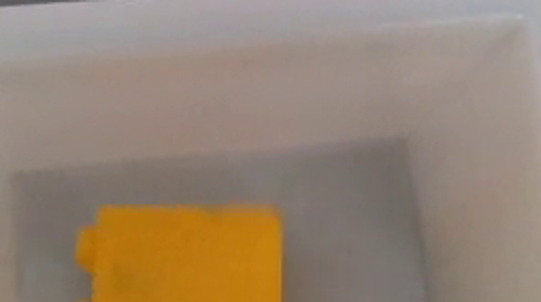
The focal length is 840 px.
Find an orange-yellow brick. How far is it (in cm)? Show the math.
Location: (184, 275)
Endpoints: (92, 287), (280, 287)
Span in the image = 280 - 92 = 188 px
True span ≈ 3.9 cm
Depth = focal length × true span / span in the image = 840 × 3.9 / 188 = 17.4 cm
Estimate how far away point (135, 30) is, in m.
0.14
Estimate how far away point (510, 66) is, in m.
0.15
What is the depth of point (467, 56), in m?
0.15
